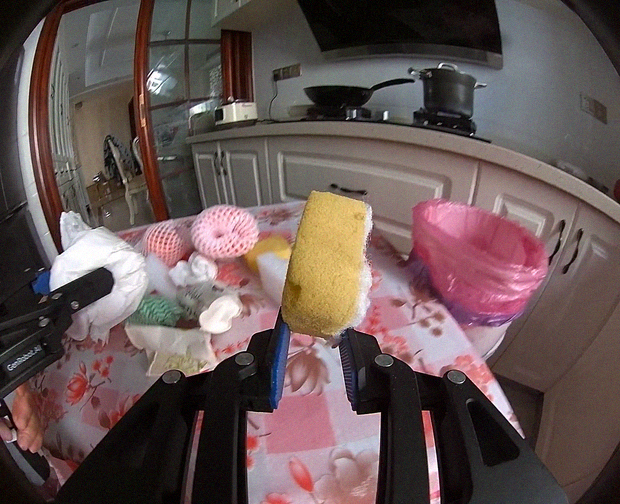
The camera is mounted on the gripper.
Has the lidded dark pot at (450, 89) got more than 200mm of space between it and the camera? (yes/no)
yes

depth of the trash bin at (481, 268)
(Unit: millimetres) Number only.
233

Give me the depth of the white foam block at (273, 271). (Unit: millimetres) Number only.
275

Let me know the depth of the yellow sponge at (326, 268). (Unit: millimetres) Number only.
82

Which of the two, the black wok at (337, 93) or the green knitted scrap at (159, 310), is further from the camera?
black wok

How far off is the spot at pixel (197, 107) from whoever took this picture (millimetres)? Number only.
1353

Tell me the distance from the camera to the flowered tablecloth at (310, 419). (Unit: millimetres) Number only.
174

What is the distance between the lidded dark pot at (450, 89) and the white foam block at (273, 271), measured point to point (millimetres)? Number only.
774

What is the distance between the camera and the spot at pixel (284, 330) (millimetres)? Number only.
96

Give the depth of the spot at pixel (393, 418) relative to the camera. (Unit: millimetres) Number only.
49

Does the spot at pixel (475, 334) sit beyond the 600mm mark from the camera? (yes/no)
no

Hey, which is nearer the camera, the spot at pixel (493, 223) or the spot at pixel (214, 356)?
spot at pixel (214, 356)

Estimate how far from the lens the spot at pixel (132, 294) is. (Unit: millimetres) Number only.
133

